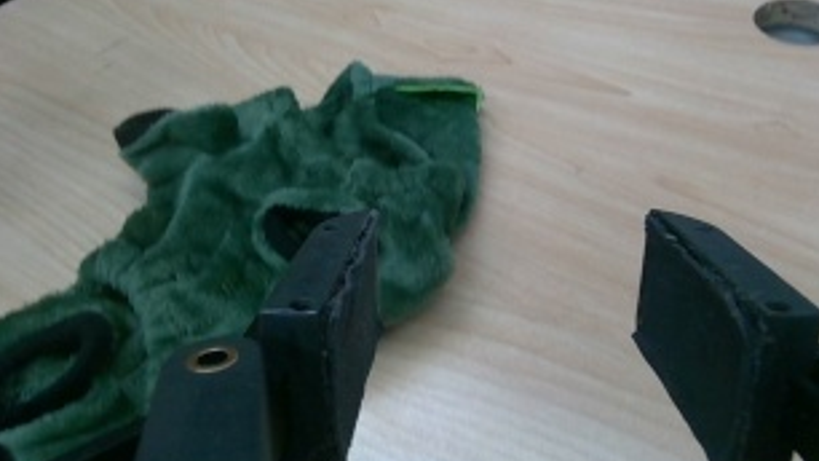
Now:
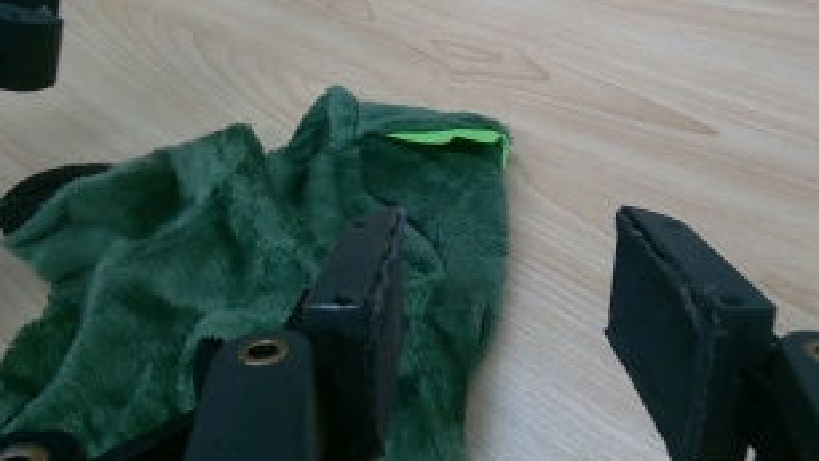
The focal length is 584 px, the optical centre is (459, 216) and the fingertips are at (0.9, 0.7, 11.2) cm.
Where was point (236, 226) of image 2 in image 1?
[284, 152]
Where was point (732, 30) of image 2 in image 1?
[644, 30]
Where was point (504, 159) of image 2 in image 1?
[477, 107]
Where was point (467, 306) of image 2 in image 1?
[453, 180]
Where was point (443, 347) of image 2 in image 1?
[438, 197]
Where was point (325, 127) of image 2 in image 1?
[347, 90]
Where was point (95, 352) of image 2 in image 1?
[192, 218]
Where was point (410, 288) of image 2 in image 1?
[414, 170]
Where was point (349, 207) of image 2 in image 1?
[368, 131]
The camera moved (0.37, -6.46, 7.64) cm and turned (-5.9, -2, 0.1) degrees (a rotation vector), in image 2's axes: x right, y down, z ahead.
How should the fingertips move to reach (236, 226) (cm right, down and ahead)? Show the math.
Same point in image 1: (284, 152)
Lens distortion: small
With the camera's turn undone = (284, 152) rotated by (5.9, 2, -0.1) degrees = (303, 91)
Shift in y = 91 - 226 = -135 px
Pixels from centre = 91 - 216 = -125 px
Depth = (focal length × move down - pixels from centre × move ahead) / shift = (584 × (-6.46) - (-125) × 7.64) / (-135) = (-3772.64 - (-955)) / (-135) = -2817.64 / (-135) = 20.9 cm
Right of the camera = (x - centre x) × depth / focal length = (236 - 459) × 20.9 / 584 = -8.0 cm
Down from the camera = (y - centre y) × depth / focal length = (226 - 216) × 20.9 / 584 = 0.4 cm
Offset = (right, down, depth) - fingertips = (-8.0, 0.4, 20.9) - (0.9, 0.7, 11.2) = (-8.9, -0.3, 9.7) cm
Would closing now pinch that exact spot? no
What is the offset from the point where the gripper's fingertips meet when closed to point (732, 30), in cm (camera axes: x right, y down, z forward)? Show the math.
Same point in image 1: (644, 30)
Lens distortion: small
With the camera's turn undone = (644, 30) rotated by (5.9, 2, -0.1) degrees = (674, -42)
Shift in y = -42 - 30 = -72 px
Pixels from centre = -42 - 216 = -258 px
Depth = (focal length × move down - pixels from centre × move ahead) / shift = (584 × (-6.46) - (-258) × 7.64) / (-72) = (-3772.64 - (-1971.12)) / (-72) = -1801.52 / (-72) = 25.0 cm
Right of the camera = (x - centre x) × depth / focal length = (732 - 459) × 25.0 / 584 = 11.7 cm
Down from the camera = (y - centre y) × depth / focal length = (30 - 216) × 25.0 / 584 = -8.0 cm
Offset = (right, down, depth) - fingertips = (11.7, -8.0, 25.0) - (0.9, 0.7, 11.2) = (10.8, -8.7, 13.8) cm
Would closing now pinch that exact spot? no
